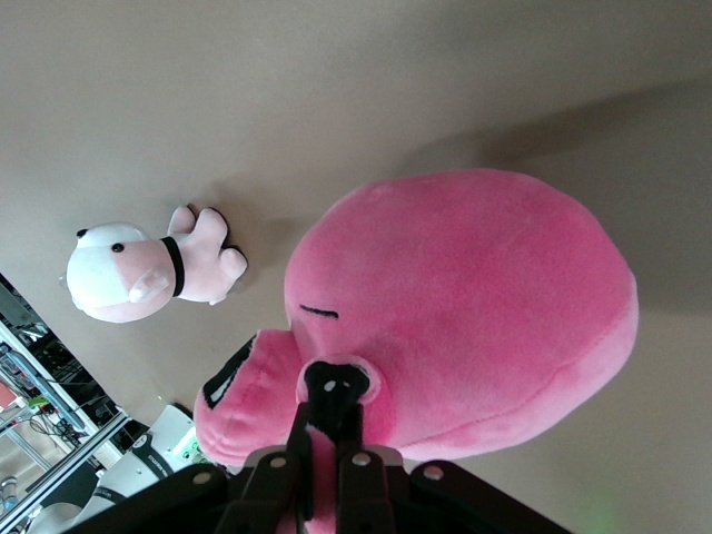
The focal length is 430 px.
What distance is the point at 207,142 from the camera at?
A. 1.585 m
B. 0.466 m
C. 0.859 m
B
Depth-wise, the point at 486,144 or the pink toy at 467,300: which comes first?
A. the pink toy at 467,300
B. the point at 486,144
A
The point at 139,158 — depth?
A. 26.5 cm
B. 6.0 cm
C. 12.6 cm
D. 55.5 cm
D
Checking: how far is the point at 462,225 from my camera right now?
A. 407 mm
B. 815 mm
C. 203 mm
C
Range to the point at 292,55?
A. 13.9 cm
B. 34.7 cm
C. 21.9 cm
B
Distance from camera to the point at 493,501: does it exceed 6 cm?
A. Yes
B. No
A
